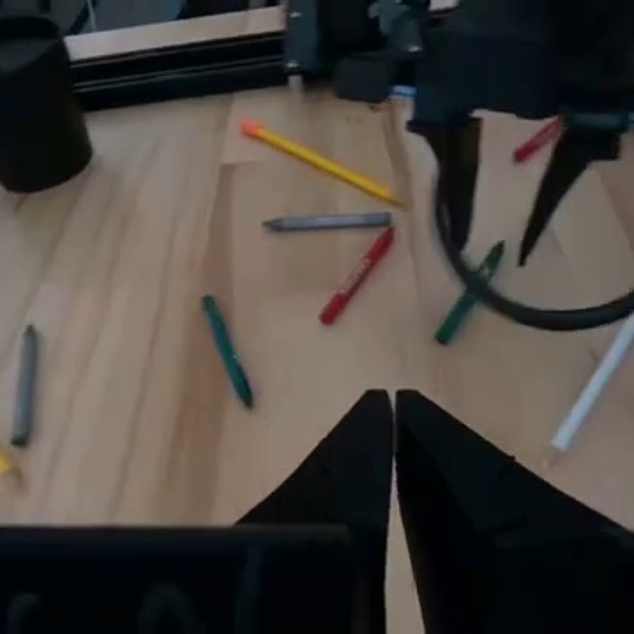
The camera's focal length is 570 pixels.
[request] If the yellow pencil located at (249, 126) tows the grey crayon located at (375, 219) behind it, which way is the pair heading in the image, right or left?
[reply] left
[request] In pixel coordinates, is x of the yellow pencil located at (249, 126) minus x of the grey crayon located at (375, 219) positive or negative?
[reply] negative
